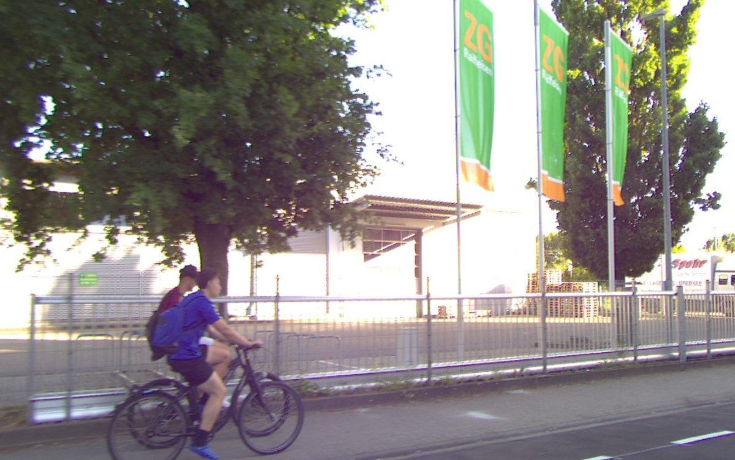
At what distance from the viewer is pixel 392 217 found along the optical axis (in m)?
33.9

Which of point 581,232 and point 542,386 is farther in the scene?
point 581,232

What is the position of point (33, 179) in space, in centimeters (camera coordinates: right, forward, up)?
(-529, 966, 76)

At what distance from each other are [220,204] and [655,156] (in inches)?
491

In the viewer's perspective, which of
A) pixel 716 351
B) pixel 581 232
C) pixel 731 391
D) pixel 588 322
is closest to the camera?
pixel 731 391

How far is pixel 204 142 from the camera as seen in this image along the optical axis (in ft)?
22.7

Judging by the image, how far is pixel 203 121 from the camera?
6.82 metres

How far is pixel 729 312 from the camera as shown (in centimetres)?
1408

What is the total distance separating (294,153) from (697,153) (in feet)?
40.7

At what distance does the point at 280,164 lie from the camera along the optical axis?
822cm

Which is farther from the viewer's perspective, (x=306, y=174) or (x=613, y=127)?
(x=613, y=127)

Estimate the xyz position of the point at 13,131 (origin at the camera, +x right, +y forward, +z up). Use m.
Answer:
(-5.43, 9.39, 1.44)

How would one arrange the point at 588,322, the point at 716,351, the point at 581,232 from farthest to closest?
the point at 581,232 > the point at 716,351 > the point at 588,322

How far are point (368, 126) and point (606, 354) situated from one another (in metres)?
6.92

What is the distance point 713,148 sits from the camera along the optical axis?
1589 centimetres

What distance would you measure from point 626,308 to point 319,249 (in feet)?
68.5

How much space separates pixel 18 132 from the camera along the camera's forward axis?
942 centimetres

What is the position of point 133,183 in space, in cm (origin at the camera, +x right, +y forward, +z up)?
(-291, 758, 56)

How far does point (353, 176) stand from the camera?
9524 mm

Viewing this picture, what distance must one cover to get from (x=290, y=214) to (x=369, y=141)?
1.84 m

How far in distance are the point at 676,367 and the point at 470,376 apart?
4.95 meters

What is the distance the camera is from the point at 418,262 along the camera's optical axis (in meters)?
34.8

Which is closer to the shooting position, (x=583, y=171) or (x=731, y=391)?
(x=731, y=391)
